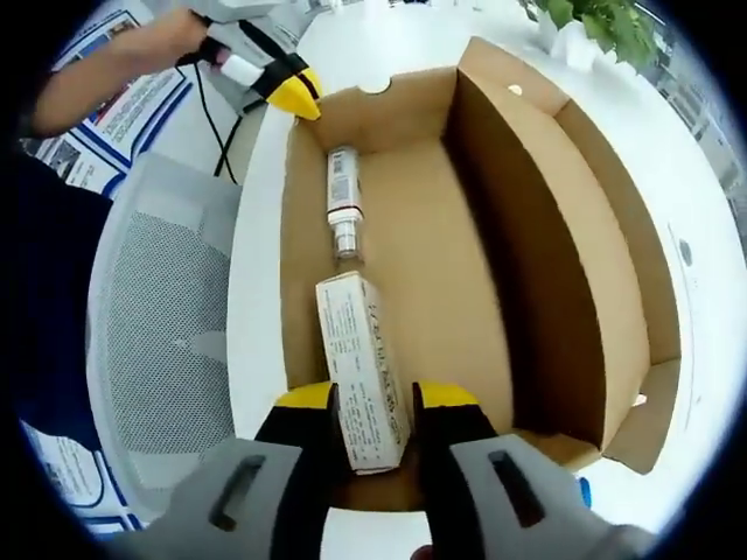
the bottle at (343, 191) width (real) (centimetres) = 2.7
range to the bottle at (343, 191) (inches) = 8.0
